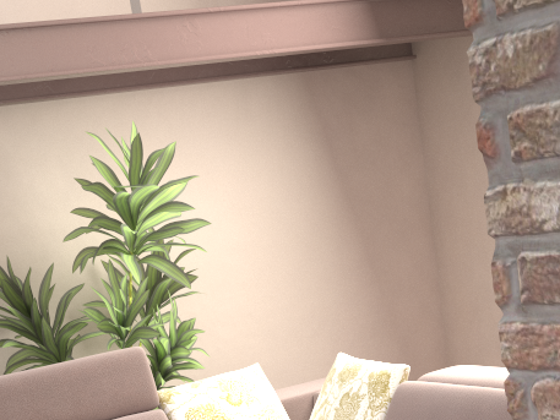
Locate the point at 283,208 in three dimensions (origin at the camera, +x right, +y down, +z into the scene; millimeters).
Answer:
(18, 2, 5883)

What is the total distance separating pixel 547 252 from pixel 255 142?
15.0ft

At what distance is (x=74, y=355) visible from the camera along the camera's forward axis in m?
5.25

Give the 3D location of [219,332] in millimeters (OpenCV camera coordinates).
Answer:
(-303, 611, 5647)

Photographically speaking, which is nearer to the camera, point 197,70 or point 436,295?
point 197,70

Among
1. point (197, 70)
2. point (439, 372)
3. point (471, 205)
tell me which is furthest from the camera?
point (471, 205)

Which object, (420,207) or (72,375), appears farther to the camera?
(420,207)

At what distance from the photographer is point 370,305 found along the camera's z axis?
6.11m

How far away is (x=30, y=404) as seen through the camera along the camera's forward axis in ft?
13.7

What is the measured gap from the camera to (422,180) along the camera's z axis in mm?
6338

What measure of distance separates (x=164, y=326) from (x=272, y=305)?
2.04 feet

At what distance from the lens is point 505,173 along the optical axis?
4.40 feet

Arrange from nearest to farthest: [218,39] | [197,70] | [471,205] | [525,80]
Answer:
[525,80]
[218,39]
[197,70]
[471,205]

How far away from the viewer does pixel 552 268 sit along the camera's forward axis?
4.21ft

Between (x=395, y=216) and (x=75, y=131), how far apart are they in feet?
6.06

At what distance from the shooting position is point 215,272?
18.6 feet

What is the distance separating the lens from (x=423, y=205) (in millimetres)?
6330

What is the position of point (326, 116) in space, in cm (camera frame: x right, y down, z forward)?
(24, -46, 605)

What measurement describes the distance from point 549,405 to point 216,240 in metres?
4.42

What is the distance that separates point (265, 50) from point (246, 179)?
3.01ft

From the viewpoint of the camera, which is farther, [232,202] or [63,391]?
[232,202]

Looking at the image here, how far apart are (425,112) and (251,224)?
120 centimetres

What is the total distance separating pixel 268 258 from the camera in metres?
5.82
